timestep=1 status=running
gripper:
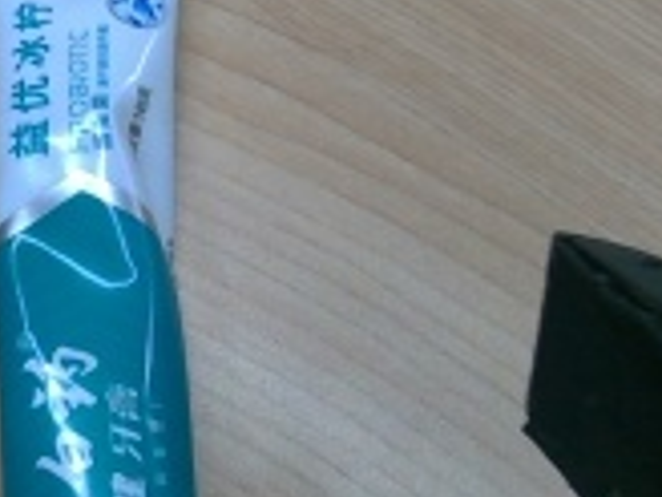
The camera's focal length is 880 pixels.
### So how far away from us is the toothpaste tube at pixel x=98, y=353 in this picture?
149 millimetres

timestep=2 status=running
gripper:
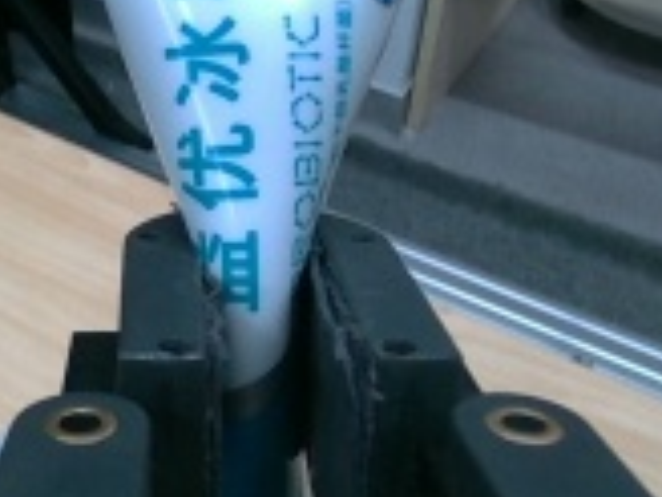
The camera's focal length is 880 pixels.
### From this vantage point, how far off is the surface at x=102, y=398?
71 millimetres

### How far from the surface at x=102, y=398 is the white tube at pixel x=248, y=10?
38 millimetres

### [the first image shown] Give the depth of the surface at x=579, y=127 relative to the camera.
210 millimetres

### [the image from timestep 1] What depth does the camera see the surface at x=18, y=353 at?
148 millimetres

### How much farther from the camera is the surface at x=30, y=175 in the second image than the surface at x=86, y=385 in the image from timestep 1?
383 millimetres

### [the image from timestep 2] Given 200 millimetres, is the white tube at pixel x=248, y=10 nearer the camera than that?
Yes

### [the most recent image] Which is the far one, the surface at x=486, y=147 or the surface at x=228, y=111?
The surface at x=486, y=147

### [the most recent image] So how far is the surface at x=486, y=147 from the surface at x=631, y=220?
258 millimetres

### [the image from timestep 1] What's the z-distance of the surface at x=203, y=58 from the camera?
196 millimetres

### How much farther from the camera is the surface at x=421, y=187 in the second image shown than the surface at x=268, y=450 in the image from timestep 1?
1311 millimetres

